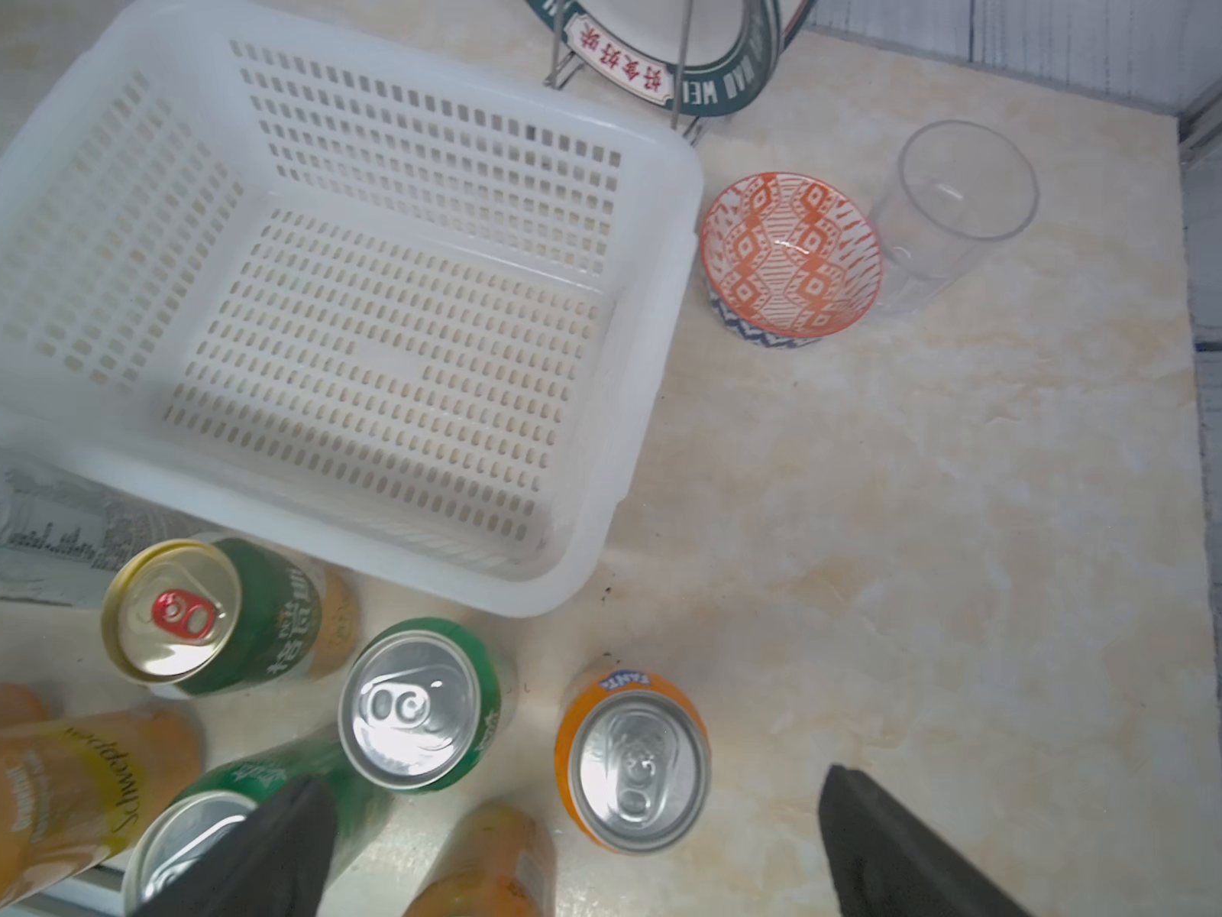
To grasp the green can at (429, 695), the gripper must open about 60 millimetres.
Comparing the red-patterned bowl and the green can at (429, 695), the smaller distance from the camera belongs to the green can.
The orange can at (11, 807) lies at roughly 192 millimetres from the camera.
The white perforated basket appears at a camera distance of 367 millimetres.
